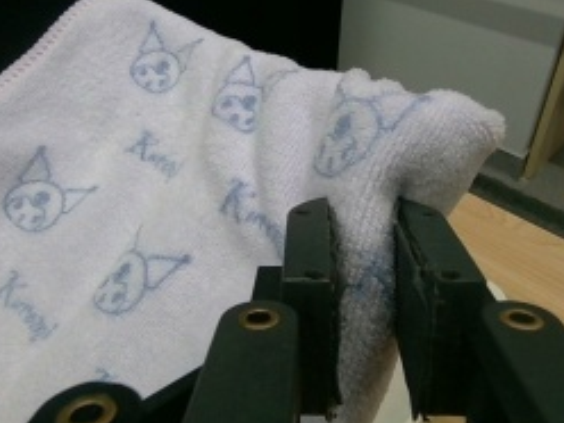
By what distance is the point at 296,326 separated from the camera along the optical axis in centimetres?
6.8

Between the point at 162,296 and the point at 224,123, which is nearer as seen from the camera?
the point at 162,296

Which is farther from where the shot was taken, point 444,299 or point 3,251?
point 3,251

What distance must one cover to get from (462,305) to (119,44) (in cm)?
14.9

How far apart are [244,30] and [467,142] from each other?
3.983 feet

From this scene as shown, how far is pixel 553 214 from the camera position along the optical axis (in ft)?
4.436

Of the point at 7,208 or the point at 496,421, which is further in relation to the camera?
the point at 7,208

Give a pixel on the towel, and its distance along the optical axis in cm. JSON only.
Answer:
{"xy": [67, 233], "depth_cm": 14.2}

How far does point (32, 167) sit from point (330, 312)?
0.123m

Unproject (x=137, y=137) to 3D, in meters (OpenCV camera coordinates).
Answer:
(-0.046, -0.024, 0.162)

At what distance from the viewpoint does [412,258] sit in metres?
0.082

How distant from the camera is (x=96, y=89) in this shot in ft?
0.559

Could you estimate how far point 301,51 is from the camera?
1383mm

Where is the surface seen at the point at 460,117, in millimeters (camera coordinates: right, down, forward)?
(34, -18, 92)

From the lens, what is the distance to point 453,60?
1.387 metres

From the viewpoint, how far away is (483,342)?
0.067m

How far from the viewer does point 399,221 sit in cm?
9.4

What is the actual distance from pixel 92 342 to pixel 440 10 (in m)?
1.427
